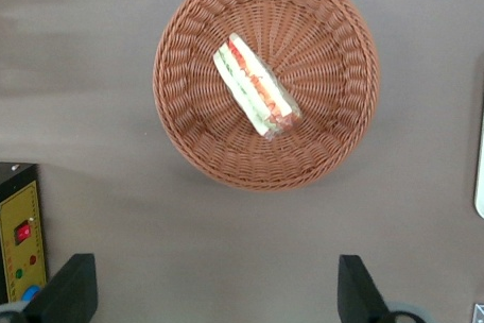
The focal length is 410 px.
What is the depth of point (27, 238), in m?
0.595
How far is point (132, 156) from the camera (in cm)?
62.2
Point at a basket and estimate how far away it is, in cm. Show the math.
Pixel: (292, 17)
Edge pixels: (154, 78), (378, 78)
Apparent span = 378 − 154 = 224 px
Physical span ≈ 28.9 cm
Distance = focal length × physical span ÷ apparent span = 410 × 28.9 ÷ 224 = 52.9 cm
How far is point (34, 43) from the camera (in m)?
0.587
